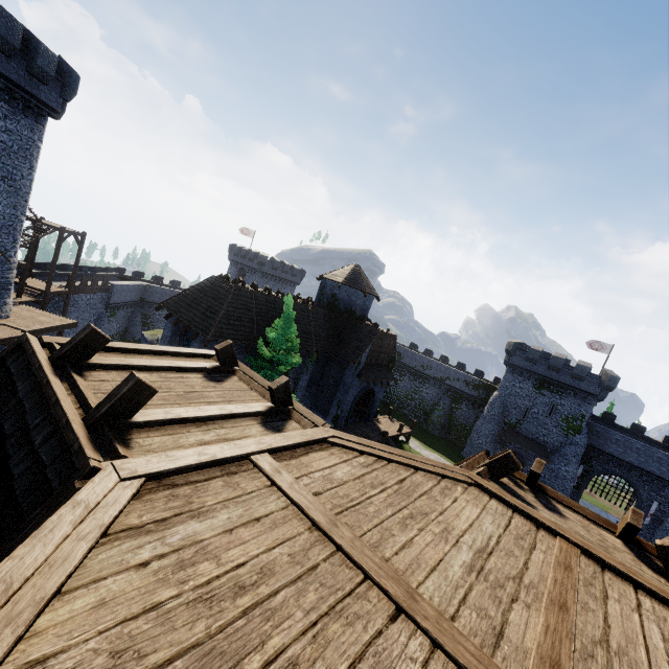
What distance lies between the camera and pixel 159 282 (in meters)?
55.1

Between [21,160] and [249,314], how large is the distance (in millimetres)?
17030

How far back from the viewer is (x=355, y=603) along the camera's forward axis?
230 cm

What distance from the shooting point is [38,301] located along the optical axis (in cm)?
2948

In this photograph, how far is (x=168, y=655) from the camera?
1668 mm

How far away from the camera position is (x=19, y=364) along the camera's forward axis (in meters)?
3.98

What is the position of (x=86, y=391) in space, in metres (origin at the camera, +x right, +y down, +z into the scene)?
(-2.66, 0.61, 3.59)

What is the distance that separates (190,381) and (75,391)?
4.98 ft

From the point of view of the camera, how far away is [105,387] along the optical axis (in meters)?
3.93

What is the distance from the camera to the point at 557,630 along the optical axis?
267 cm

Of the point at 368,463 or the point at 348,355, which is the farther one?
the point at 348,355

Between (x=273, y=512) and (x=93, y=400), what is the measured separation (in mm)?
2242

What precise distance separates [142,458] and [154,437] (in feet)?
1.64

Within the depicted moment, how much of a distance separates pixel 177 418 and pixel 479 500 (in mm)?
3960

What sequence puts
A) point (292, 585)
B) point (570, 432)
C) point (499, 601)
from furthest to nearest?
point (570, 432) > point (499, 601) > point (292, 585)

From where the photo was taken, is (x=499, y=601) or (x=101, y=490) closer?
(x=101, y=490)

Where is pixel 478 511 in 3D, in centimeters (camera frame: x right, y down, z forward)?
(179, 221, 417)

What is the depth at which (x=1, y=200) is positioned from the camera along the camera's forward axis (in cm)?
2066

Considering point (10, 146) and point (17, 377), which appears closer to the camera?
point (17, 377)

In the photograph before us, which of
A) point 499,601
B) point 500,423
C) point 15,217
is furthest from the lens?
point 500,423

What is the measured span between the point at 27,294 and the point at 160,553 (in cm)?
3854

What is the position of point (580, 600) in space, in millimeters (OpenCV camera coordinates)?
(2339, 2527, 3178)

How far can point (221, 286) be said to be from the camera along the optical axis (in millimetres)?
22547
